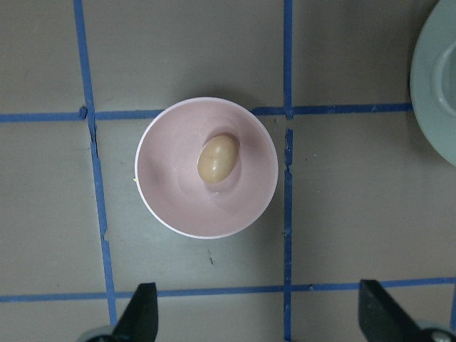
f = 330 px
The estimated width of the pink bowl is 14.9 cm.
